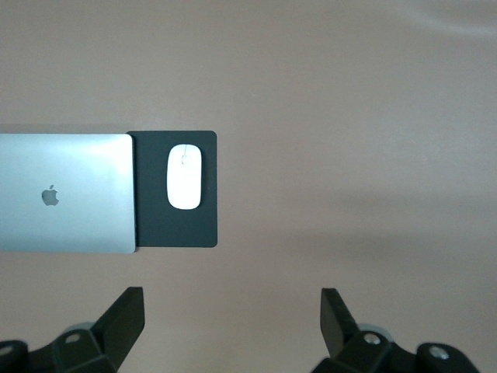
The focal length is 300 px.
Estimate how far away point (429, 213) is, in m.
0.53
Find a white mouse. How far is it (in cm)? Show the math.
Pixel: (185, 155)
Endpoints: (184, 144), (184, 209)
Span in the image = 209 − 144 = 65 px
True span ≈ 11.3 cm
Distance from the camera = focal length × true span / span in the image = 300 × 11.3 / 65 = 52.2 cm
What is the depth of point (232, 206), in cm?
53.6
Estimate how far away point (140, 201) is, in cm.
53.6
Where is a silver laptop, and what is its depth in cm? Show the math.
Pixel: (67, 193)
Endpoints: (67, 134), (67, 251)
Span in the image = 251 − 134 = 117 px
True span ≈ 20.7 cm
Distance from the camera = focal length × true span / span in the image = 300 × 20.7 / 117 = 53.1 cm
